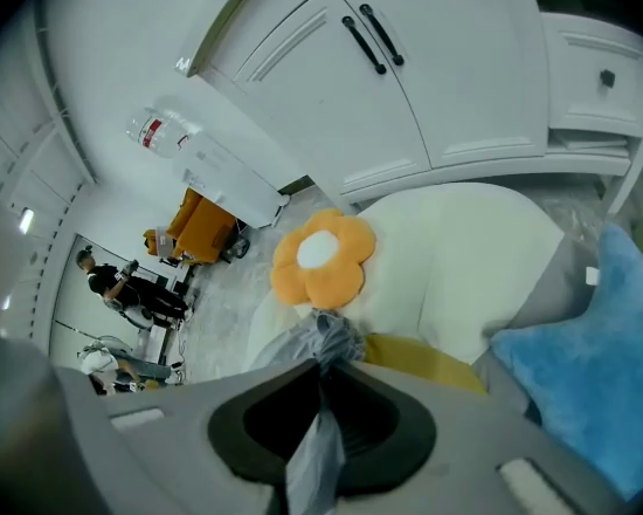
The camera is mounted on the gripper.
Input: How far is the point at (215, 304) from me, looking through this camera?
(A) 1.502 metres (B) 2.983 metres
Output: (A)
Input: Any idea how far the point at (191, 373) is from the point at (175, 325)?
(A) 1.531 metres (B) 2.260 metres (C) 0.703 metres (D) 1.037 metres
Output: (A)
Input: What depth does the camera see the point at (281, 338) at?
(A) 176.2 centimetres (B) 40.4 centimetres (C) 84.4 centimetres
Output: (B)
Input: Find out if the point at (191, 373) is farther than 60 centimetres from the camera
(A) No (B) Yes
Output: (B)
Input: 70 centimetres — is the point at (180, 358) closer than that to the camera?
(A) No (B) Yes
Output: (A)
